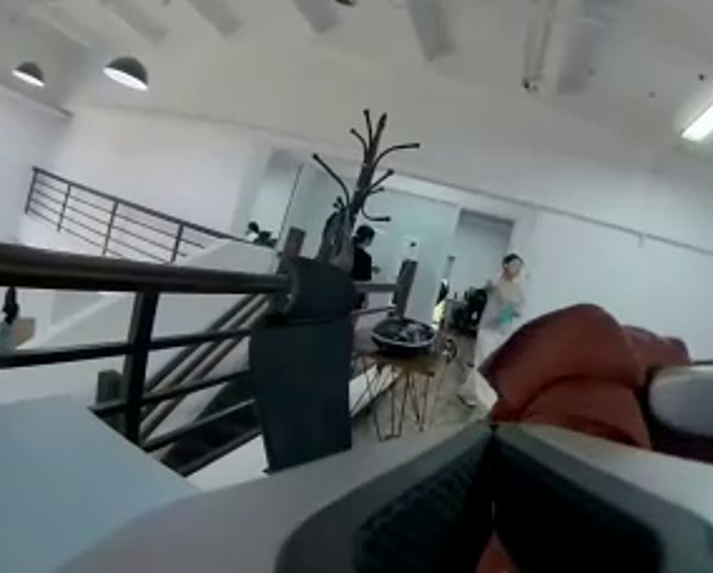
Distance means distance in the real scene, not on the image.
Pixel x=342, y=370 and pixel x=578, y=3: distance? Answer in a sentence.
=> I get 2.97m.
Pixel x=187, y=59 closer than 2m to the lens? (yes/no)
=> No
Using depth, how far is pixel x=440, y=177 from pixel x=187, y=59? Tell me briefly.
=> Close to 4.31m.
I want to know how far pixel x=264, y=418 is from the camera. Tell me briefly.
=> Somewhere near 0.90m.
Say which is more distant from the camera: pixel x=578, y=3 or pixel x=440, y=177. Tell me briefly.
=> Pixel x=440, y=177, by depth.
